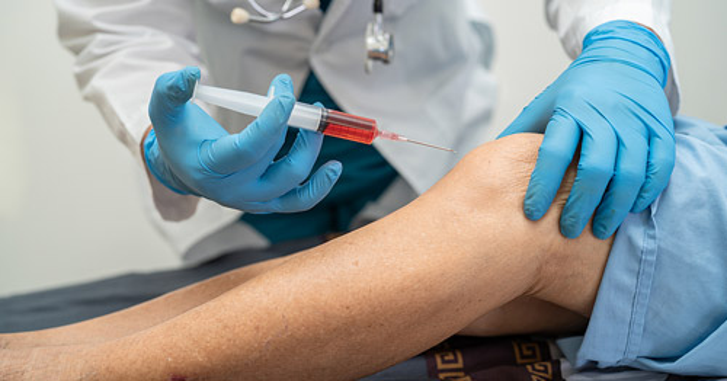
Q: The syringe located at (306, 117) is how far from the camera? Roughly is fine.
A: around 48 cm
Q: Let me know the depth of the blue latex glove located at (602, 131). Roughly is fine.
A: around 48 cm
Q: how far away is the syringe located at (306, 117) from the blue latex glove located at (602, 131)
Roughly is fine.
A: around 18 cm
